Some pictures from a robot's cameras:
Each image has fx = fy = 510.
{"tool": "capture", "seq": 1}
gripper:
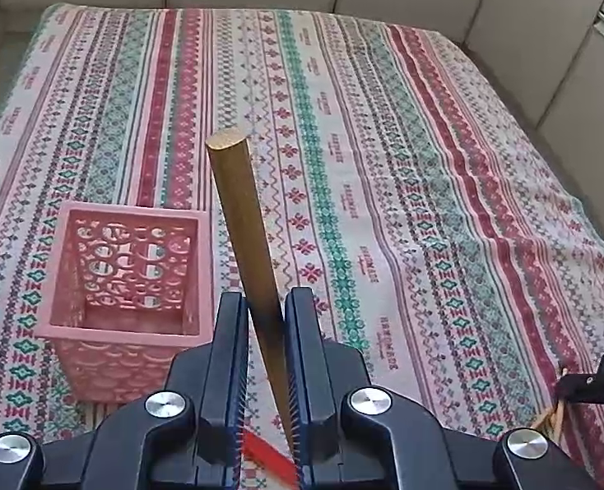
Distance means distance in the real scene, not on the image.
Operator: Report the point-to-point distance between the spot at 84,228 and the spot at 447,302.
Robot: The distance is about 28.0 cm.
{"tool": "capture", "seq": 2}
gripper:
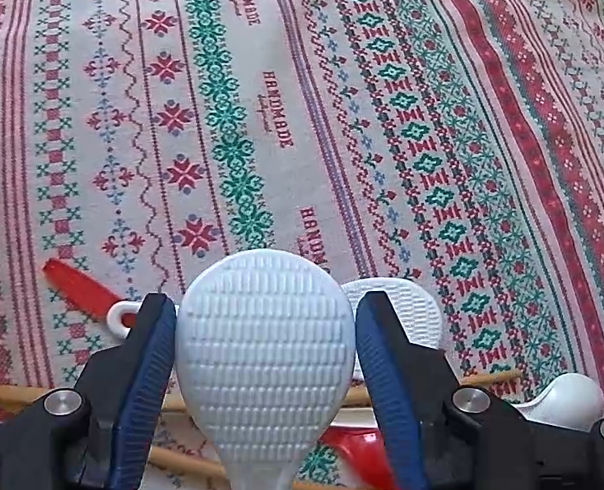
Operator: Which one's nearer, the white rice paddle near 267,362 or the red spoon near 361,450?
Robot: The white rice paddle is in front.
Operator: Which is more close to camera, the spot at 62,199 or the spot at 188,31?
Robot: The spot at 62,199, I think.
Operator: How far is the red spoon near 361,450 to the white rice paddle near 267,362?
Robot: Looks like 10.6 cm.
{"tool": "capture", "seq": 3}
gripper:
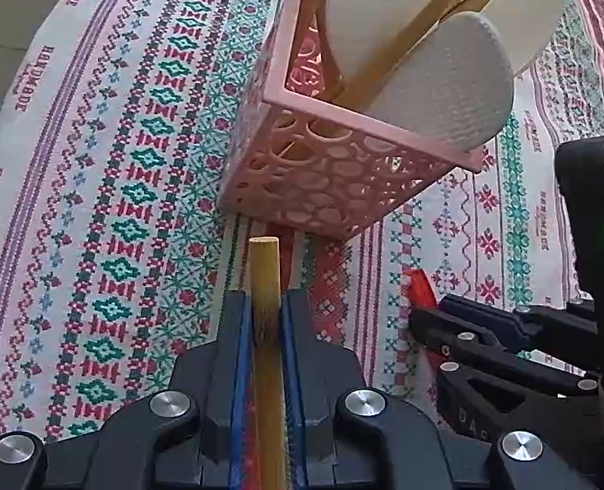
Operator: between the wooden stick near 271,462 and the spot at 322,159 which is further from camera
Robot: The spot at 322,159, it's more distant.
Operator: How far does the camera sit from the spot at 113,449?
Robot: 6.8 cm, roughly.
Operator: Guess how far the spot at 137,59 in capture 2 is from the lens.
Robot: Roughly 23.1 cm from the viewpoint.
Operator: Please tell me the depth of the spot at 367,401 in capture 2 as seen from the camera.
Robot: I'd estimate 20.8 cm.
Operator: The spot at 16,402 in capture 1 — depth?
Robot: Depth: 26.4 cm.
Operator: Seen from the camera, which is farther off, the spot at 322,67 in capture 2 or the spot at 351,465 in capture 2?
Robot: the spot at 322,67 in capture 2
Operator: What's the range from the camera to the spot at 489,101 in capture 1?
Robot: Looks like 62.6 cm.
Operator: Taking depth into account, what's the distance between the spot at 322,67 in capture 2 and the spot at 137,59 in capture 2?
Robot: About 9.6 cm.
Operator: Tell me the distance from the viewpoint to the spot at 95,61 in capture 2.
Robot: Maybe 22.6 cm.
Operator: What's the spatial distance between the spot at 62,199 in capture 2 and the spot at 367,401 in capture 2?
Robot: I get 15.8 cm.
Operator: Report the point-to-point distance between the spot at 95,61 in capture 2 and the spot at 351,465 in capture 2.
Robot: About 22.4 cm, straight-line.
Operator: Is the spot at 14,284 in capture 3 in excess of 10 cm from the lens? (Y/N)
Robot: Y
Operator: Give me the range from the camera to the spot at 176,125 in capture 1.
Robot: It's 45.9 cm away.
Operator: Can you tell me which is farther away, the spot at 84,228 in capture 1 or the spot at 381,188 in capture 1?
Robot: The spot at 381,188 in capture 1 lies farther out.
